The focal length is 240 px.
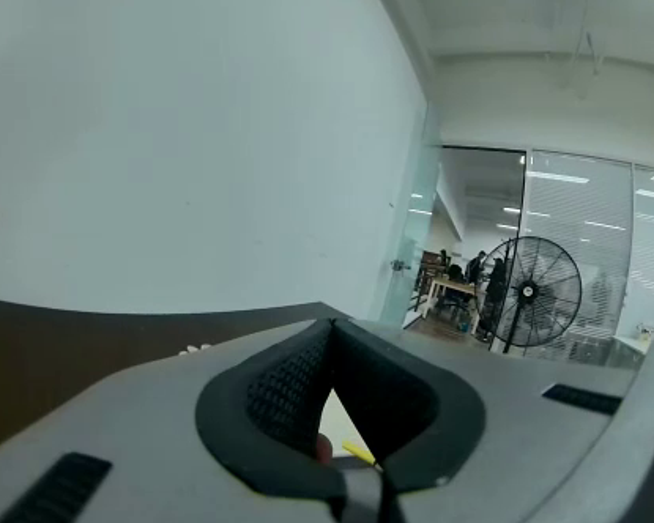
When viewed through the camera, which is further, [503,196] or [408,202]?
[503,196]

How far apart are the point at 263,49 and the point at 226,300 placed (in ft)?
2.85

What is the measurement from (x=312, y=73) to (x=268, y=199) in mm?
548

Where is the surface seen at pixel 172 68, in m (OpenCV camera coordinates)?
(-0.403, -0.465, 0.413)

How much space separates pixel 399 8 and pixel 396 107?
1138 millimetres

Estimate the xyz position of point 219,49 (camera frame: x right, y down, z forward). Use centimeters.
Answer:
(-31.7, -58.4, 47.4)

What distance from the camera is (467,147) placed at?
2.27 metres

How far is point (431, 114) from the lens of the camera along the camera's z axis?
190.2 centimetres

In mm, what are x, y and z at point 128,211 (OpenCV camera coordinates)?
(-493, -100, 485)

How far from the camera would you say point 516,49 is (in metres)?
1.52

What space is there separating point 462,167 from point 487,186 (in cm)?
40.5

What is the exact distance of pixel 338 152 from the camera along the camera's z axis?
1.04 meters

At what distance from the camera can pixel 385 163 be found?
1.47 meters

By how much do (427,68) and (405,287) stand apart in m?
2.58

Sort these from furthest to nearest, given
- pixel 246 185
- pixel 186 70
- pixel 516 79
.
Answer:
1. pixel 516 79
2. pixel 246 185
3. pixel 186 70

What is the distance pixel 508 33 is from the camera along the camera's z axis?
144.1 cm

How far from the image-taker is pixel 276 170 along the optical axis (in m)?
0.81

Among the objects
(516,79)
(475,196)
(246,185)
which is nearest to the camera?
(246,185)

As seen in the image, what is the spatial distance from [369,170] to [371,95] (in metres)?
0.45

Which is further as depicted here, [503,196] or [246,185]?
[503,196]

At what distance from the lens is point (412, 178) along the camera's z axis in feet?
6.30

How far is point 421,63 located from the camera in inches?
77.41
